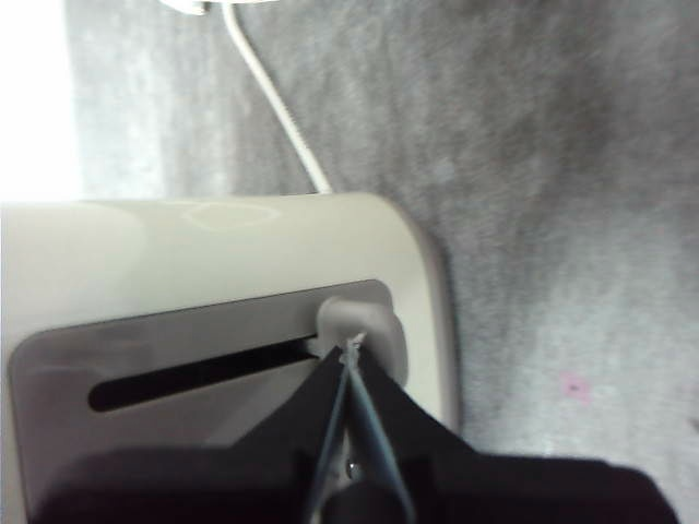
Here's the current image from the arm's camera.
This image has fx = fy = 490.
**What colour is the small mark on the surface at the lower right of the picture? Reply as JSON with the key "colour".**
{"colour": "pink"}

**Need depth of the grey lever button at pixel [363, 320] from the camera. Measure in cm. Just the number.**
15

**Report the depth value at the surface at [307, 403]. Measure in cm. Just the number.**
10

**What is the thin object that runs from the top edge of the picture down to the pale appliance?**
It is a thin white cable.

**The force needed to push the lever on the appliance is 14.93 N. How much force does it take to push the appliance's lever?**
Pushing the lever takes a force of 14.93 N.

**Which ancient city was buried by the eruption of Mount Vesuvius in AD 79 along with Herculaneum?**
Pompeii

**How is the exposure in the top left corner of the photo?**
Overexposed, almost pure white

